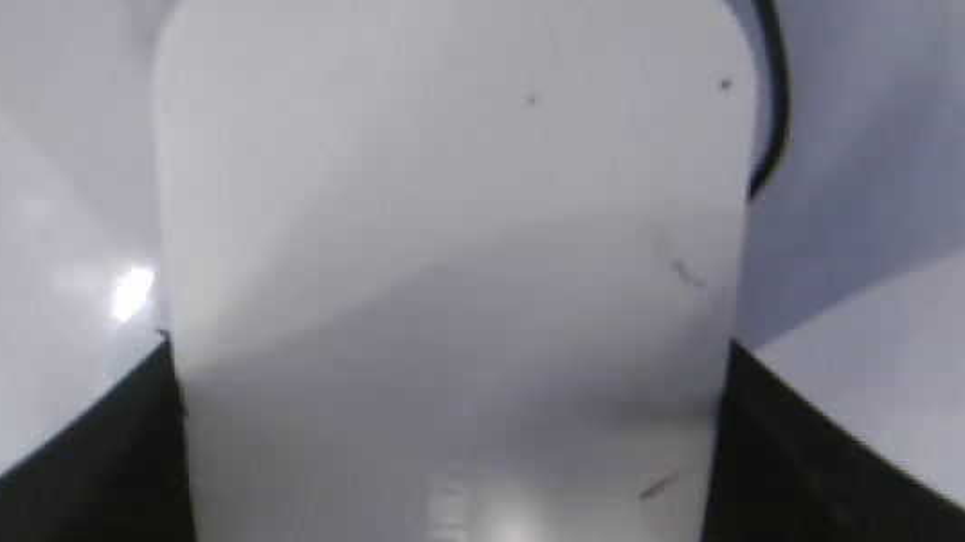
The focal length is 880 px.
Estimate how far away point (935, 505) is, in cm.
7.6
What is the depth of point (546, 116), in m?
0.094
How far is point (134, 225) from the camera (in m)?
0.138
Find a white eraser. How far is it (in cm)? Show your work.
Location: (449, 249)
Edges: (168, 301), (735, 301)
Span in the image = 735 - 168 = 567 px
Real span ≈ 6.3 cm
Distance = focal length * real span / span in the image = 880 * 6.3 / 567 = 9.8 cm
